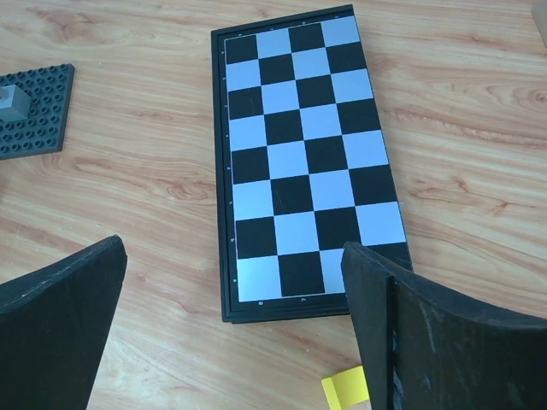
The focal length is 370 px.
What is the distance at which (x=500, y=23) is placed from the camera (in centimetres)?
41.5

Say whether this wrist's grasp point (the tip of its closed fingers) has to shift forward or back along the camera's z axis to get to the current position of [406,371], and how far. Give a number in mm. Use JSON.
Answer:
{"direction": "back", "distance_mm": 57}

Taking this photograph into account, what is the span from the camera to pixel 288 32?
0.397 meters

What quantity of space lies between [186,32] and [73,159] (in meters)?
0.217

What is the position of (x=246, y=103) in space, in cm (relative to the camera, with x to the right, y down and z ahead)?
(-2.8, -10.3, 37.1)

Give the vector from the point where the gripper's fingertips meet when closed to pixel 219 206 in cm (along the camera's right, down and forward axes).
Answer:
(-3.4, -1.6, 18.7)

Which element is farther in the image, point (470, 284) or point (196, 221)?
point (196, 221)

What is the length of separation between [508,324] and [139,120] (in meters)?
0.431

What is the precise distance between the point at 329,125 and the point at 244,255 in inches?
5.76

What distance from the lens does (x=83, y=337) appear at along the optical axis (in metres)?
0.108

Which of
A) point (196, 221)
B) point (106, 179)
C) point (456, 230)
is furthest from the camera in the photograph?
point (106, 179)

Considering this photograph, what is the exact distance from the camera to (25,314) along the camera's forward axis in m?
0.079

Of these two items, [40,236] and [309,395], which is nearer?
[309,395]

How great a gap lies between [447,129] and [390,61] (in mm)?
102

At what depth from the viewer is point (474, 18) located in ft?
1.383

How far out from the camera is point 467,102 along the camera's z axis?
0.387 meters

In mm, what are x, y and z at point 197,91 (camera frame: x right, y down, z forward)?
(-91, -135, 432)

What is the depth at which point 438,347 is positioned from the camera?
0.251 feet

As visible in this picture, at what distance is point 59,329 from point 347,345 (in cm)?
27.2

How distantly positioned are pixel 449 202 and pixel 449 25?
0.213 metres

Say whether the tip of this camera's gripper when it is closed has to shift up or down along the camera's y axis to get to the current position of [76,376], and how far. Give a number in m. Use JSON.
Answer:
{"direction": "down", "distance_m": 0.033}

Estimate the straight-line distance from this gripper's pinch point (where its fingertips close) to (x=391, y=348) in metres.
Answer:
0.072

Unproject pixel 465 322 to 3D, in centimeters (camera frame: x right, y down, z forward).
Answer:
(3.4, 2.1, 6.8)

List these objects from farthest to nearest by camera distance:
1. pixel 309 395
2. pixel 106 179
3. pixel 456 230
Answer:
pixel 106 179
pixel 456 230
pixel 309 395

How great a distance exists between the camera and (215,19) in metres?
0.468

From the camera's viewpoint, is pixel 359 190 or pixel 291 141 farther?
pixel 291 141

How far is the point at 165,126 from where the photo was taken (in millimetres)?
420
